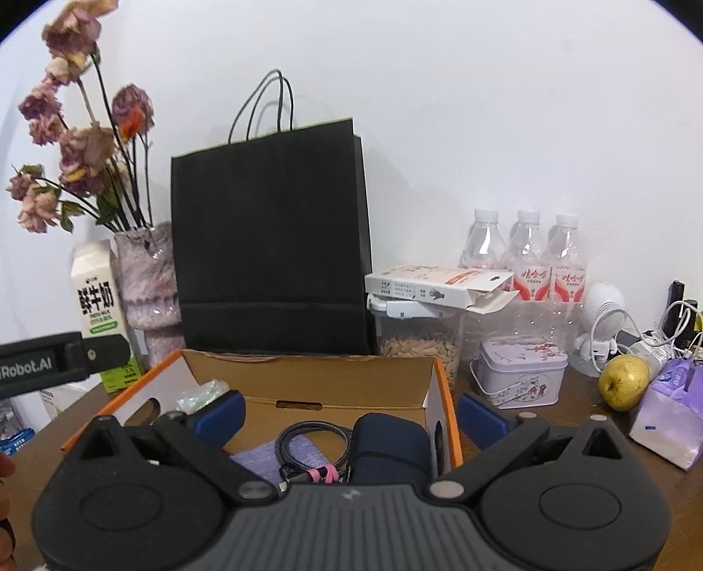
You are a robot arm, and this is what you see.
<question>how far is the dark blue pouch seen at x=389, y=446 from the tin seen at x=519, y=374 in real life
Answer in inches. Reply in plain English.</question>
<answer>The segment joining the tin seen at x=519, y=374 and the dark blue pouch seen at x=389, y=446 has a length of 7.1 in.</answer>
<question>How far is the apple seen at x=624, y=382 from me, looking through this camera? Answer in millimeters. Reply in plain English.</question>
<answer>The camera is separated from the apple seen at x=624, y=382 by 277 mm.</answer>
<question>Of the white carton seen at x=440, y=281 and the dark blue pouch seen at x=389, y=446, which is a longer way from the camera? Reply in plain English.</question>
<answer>In this photo, of the white carton seen at x=440, y=281 and the dark blue pouch seen at x=389, y=446, the more distant one is the white carton.</answer>
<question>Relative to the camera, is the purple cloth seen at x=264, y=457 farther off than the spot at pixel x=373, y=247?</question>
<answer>no</answer>
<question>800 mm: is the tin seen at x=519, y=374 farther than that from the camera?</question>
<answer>no</answer>
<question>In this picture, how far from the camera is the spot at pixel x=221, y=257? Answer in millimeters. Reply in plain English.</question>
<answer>In camera coordinates, the spot at pixel x=221, y=257 has a depth of 374 mm.</answer>
